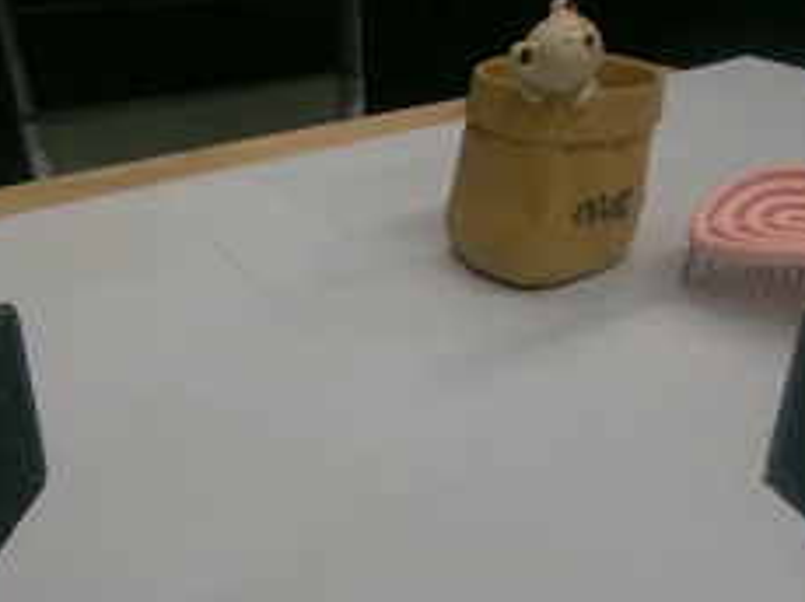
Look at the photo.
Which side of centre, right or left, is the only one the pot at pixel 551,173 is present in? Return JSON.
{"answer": "right"}
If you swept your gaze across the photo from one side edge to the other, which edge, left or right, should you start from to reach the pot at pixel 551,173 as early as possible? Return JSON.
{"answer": "right"}
